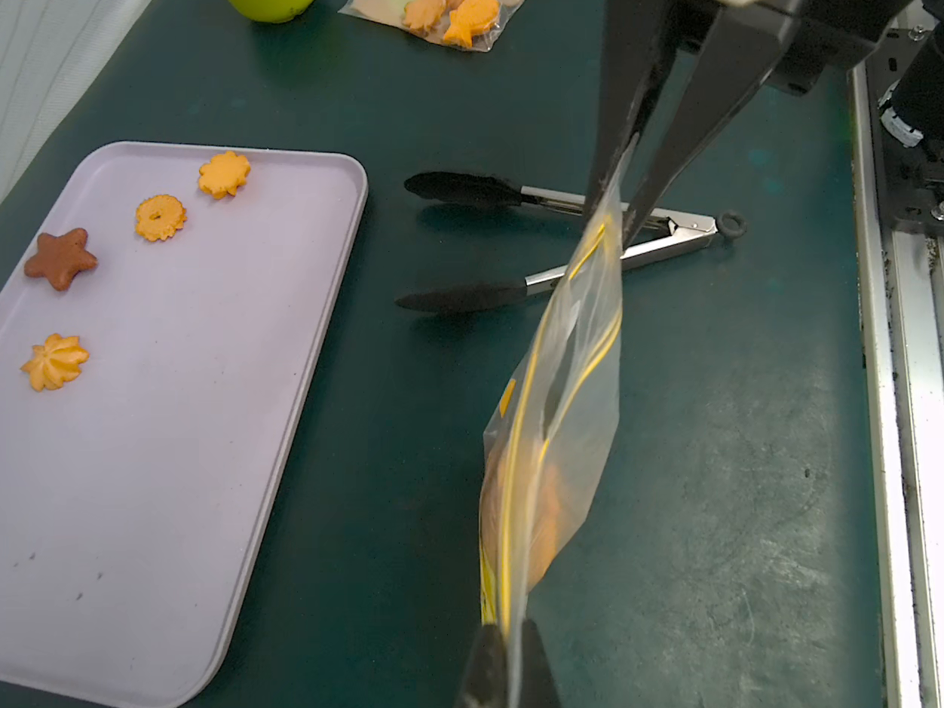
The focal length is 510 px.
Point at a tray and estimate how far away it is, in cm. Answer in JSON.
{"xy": [47, 561], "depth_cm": 32.0}
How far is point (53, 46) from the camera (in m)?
0.493
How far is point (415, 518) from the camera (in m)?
0.313
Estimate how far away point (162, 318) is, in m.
0.386
